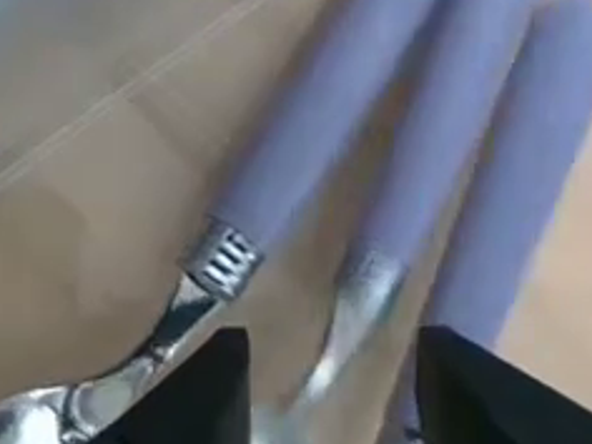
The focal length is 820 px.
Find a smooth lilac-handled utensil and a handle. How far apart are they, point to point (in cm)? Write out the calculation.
Smooth lilac-handled utensil: at (13, 442), depth: about 12.3 cm
Handle: at (332, 96), depth: about 13.8 cm
Gap across the image: about 7.3 cm
Depth gap = 13.8 - 12.3 = 1.5 cm
Total distance = sqrt(gap across the image^2 + depth gap^2) = sqrt(7.3^2 + 1.5^2) = 7.5 cm
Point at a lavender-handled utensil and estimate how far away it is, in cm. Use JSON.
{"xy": [565, 61], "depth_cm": 15.1}
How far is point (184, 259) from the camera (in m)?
0.134
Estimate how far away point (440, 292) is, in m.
0.143
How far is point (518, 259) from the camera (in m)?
0.146
